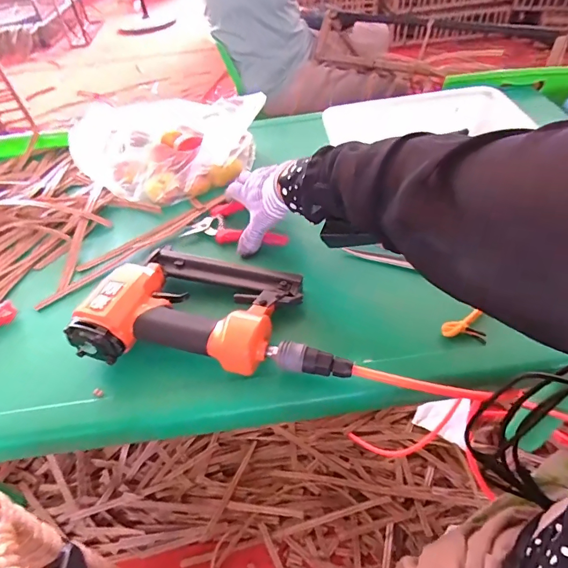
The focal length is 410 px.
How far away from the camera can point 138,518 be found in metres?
0.753

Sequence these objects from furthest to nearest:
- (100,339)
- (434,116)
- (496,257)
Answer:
1. (434,116)
2. (100,339)
3. (496,257)

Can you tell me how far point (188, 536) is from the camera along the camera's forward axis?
742 mm

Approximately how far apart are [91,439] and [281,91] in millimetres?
1159

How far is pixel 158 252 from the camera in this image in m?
0.509

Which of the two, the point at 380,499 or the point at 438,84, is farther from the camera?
the point at 438,84

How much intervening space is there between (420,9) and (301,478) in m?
2.374

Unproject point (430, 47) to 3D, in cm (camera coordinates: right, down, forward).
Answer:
(74.5, -119.9, 206.7)

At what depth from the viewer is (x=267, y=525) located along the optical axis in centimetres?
73.8

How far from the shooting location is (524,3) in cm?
182.3

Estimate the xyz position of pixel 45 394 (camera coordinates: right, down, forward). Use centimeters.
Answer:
(-24.6, 11.4, 42.0)

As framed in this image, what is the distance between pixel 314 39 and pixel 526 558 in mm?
1334

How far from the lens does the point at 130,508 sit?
2.489 feet

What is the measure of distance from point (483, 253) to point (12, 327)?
20.01 inches

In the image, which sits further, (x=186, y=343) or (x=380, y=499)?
(x=380, y=499)

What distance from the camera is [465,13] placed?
1.962 m

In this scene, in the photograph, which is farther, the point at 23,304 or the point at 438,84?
the point at 438,84

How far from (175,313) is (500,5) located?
2.362 metres

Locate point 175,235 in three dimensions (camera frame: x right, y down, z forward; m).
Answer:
(-0.152, -0.068, 0.573)

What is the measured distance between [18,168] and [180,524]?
712mm

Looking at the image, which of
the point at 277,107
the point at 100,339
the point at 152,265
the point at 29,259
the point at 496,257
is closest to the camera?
the point at 496,257

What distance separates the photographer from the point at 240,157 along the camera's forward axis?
2.206 feet

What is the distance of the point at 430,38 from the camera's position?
79.95 inches
